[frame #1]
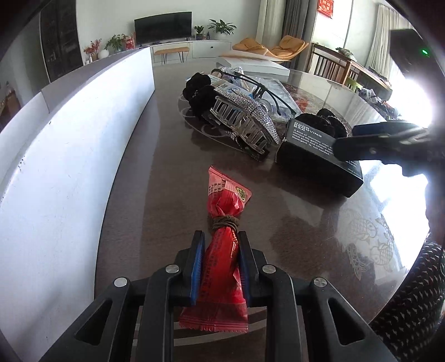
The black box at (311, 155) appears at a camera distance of fifteen centimetres.
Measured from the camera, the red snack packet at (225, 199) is thirteen centimetres away.
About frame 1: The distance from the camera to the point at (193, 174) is seventeen centimetres.
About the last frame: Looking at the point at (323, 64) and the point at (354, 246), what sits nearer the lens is the point at (354, 246).
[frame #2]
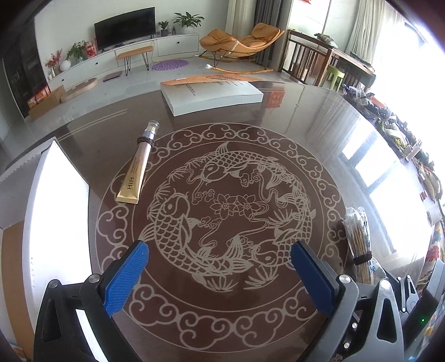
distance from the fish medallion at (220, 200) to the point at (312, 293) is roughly sixteen centimetres
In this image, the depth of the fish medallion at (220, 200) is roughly twenty-two centimetres.
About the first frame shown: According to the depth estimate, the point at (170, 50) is one hundred seventy-seven centimetres from the camera.
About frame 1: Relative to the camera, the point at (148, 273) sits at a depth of eleven centimetres.
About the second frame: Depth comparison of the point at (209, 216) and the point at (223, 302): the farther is the point at (209, 216).
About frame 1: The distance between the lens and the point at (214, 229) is twelve centimetres.
